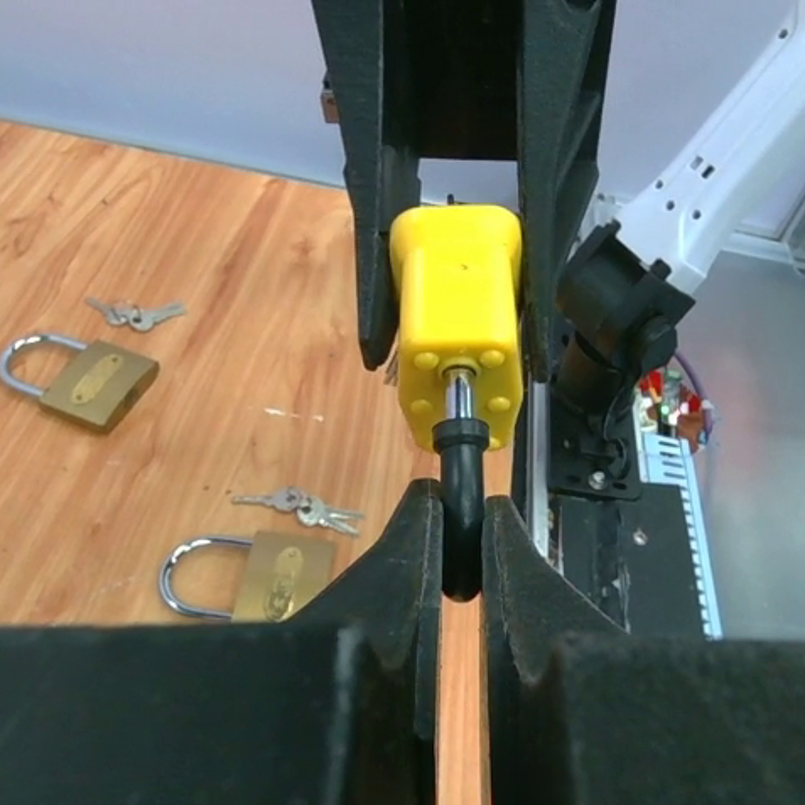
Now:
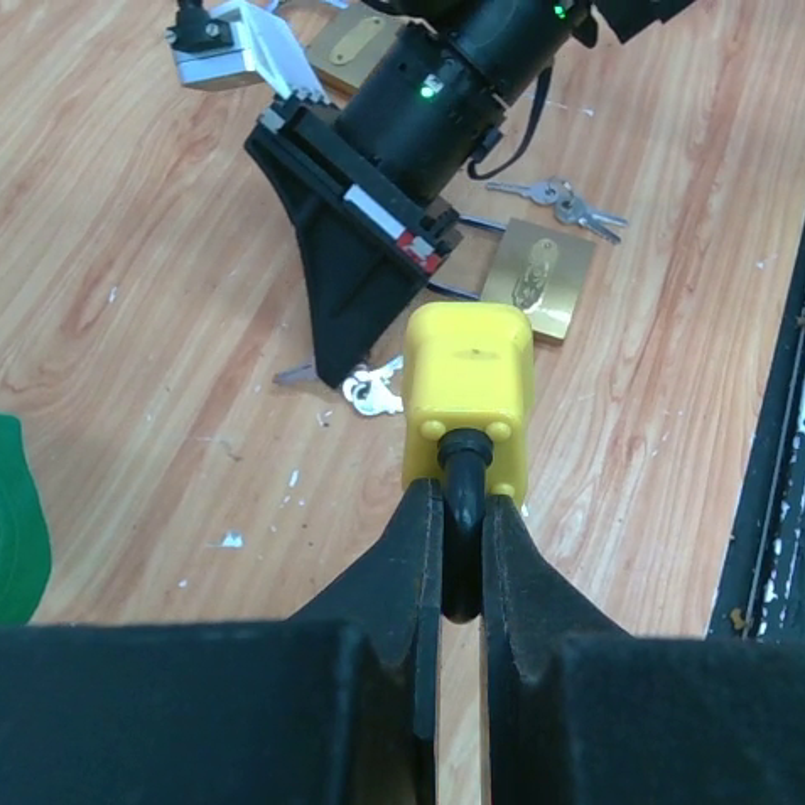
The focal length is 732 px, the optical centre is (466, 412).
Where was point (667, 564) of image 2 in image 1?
out of view
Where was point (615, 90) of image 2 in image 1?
[339, 396]
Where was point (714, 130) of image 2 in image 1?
hidden
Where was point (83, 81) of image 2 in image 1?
out of view
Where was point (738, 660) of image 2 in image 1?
on the gripper
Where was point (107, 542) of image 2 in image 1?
out of view
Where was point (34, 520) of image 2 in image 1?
out of view
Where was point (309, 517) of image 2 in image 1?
out of view
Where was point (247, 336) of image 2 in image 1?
out of view
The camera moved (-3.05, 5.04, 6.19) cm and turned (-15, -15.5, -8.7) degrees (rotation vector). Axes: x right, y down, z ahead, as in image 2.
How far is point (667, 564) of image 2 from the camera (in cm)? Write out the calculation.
Same point in image 1: out of view, so can't triangulate
Depth ≈ 35.0 cm
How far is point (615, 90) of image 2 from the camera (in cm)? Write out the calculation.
Same point in image 1: (339, 396)
Lens distortion: small
Without the rotation = (339, 396) rotated by (15, 15.5, 8.7) degrees = (557, 195)
Parallax in y = 195 − 90 = 105 px
Pixels from centre = 195 − 412 = -217 px
Depth = (focal length × move down − pixels from centre × move ahead) ÷ parallax = (732 × 5.04 − (-217) × 6.19) ÷ 105 = (3689.28 − (-1343.23)) ÷ 105 = 5032.51 ÷ 105 = 47.9 cm
